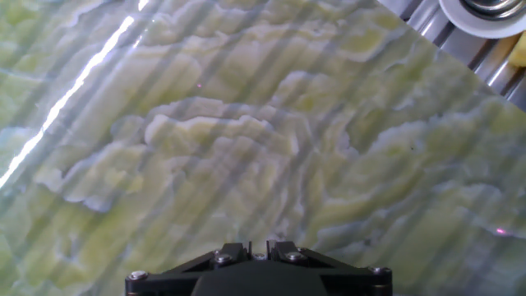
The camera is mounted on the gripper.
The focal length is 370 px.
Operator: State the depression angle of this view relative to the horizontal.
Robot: 88°
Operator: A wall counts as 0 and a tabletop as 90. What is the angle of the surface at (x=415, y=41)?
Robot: 90°
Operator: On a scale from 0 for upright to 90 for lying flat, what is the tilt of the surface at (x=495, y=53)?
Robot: 89°
